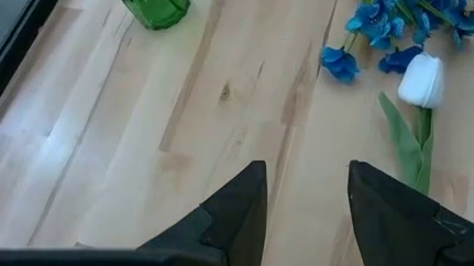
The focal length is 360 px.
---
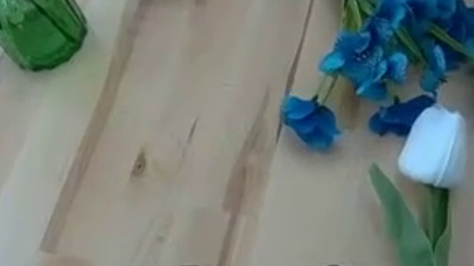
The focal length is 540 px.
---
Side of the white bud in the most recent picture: right.
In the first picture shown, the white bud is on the right.
